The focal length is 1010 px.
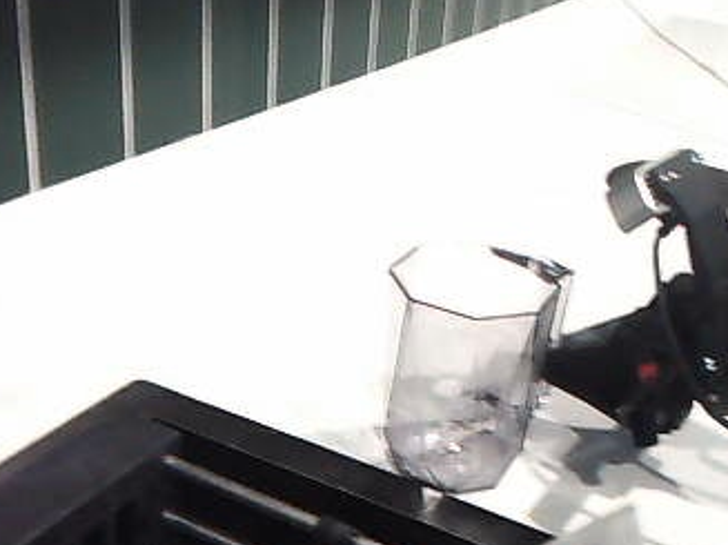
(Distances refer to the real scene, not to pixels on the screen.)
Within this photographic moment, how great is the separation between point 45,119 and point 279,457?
258 millimetres

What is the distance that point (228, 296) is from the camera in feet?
2.133

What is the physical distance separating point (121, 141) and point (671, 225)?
37.4 cm

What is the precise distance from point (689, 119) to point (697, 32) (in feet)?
1.529

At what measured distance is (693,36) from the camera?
4.790ft

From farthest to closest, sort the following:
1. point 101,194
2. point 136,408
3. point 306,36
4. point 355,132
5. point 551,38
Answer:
point 551,38 → point 355,132 → point 306,36 → point 101,194 → point 136,408

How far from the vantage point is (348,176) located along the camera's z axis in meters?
0.849

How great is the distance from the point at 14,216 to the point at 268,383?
0.176m

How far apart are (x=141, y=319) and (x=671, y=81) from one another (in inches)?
32.97

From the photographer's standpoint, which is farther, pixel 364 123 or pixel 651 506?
pixel 364 123

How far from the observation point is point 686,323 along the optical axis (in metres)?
0.457

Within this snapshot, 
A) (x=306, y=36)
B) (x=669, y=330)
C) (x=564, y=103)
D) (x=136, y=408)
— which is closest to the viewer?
(x=669, y=330)

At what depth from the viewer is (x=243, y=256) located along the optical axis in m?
0.700

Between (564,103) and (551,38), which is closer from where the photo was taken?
(564,103)

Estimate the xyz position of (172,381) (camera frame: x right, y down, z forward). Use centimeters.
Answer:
(-10.0, 5.8, 56.1)

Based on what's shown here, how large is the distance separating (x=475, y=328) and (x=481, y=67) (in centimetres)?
70.6

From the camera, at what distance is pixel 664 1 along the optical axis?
5.314 ft

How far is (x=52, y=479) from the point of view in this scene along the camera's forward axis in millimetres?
474

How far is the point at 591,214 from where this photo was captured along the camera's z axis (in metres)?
0.814

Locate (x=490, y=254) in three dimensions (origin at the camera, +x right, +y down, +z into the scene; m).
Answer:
(0.062, -0.009, 0.496)

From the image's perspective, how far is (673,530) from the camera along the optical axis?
0.476 m

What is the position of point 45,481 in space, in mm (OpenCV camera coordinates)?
(-137, 92, 473)

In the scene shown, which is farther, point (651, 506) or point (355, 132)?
point (355, 132)
